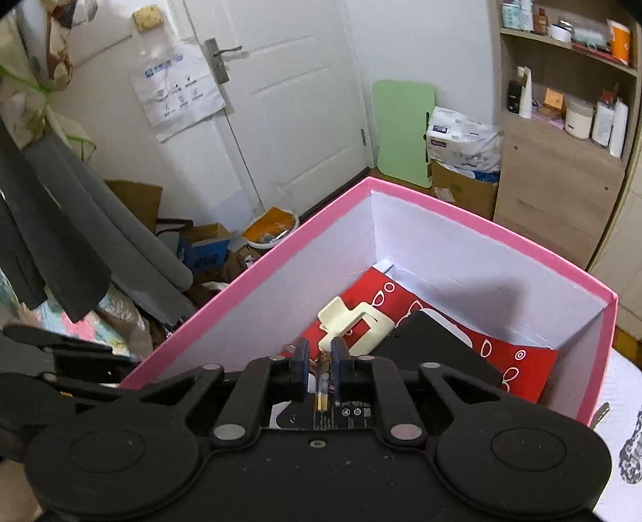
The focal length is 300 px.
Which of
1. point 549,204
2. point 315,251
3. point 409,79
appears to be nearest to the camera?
point 315,251

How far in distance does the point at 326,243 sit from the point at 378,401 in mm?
182

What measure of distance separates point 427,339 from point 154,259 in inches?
28.66

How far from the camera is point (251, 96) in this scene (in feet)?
3.380

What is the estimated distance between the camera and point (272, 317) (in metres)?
0.232

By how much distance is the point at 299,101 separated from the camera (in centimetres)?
118.5

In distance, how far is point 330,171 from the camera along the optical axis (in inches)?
58.63

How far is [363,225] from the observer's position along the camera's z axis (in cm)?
26.4

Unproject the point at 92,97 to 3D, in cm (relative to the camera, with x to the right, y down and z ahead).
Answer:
(-73.3, -58.4, 62.7)

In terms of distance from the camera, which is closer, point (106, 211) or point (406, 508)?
point (406, 508)

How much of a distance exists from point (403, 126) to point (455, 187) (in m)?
0.436

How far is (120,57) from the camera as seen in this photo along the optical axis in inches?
24.30

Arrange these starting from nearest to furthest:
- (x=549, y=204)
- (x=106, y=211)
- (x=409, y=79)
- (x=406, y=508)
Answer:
(x=406, y=508) → (x=106, y=211) → (x=549, y=204) → (x=409, y=79)

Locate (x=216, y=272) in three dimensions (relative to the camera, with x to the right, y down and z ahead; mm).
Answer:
(-393, -22, 1101)

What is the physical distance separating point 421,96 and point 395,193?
1.290 m

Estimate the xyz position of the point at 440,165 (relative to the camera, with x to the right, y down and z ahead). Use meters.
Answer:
(0.531, -0.494, 1.173)

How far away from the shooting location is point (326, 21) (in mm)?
1044

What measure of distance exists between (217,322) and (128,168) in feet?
3.187

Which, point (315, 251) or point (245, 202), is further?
point (245, 202)

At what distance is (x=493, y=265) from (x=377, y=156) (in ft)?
5.274

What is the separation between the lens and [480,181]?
41.34 inches

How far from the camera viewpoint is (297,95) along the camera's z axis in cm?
116.3

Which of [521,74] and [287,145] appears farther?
[287,145]
